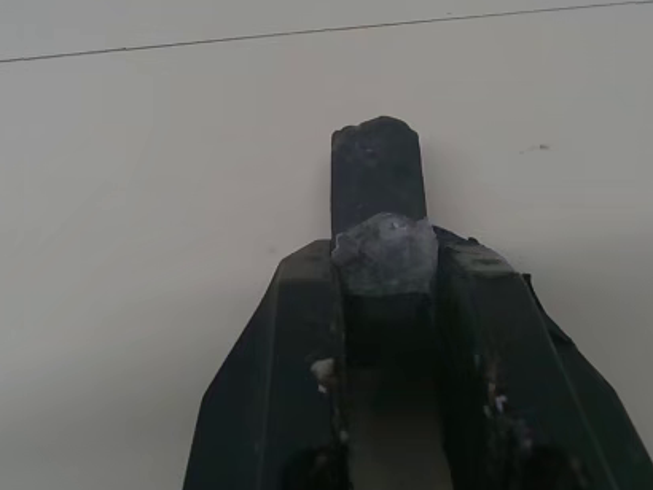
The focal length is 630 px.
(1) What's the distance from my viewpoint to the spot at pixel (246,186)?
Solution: 11.7 cm.
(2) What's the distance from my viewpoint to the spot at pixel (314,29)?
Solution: 14.3 cm.
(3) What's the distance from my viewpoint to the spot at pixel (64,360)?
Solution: 10.1 cm.
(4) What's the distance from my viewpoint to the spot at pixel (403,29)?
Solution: 14.1 cm.
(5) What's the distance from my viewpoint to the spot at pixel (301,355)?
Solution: 6.7 cm.
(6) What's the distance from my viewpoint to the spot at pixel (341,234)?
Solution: 9.0 cm.
